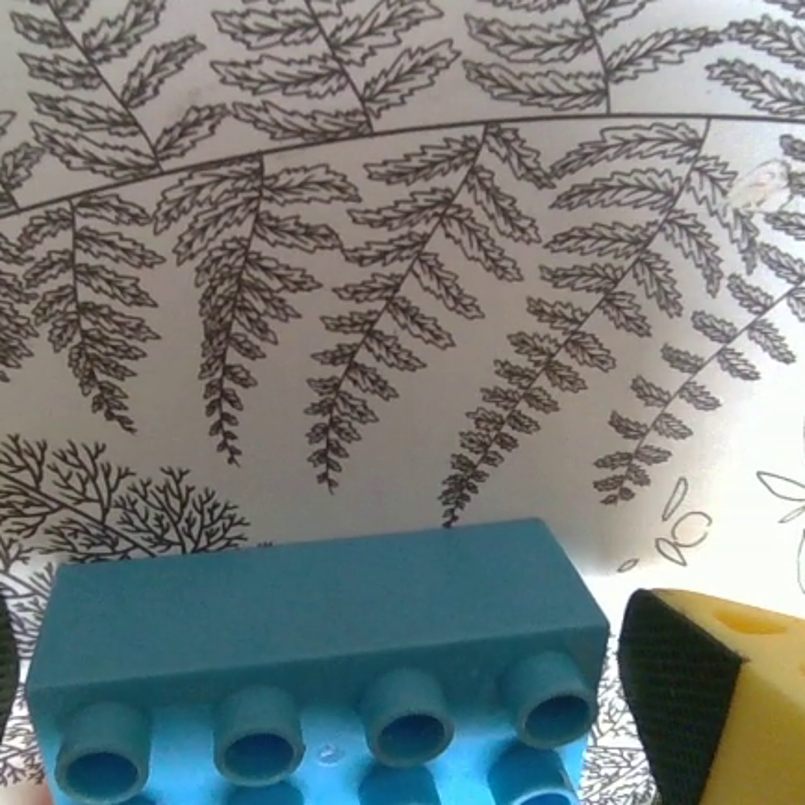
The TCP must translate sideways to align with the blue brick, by 0.2 cm to the right.
